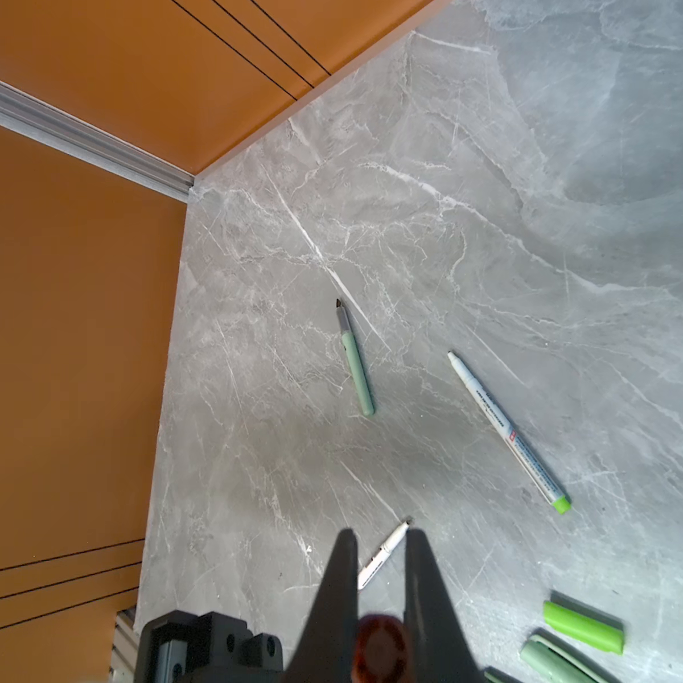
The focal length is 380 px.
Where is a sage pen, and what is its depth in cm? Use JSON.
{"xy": [341, 311], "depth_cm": 39.5}
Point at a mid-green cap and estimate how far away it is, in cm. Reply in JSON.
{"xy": [569, 622], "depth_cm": 22.9}
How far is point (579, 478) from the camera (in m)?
0.244
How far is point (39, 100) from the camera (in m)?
0.580
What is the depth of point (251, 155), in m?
0.584
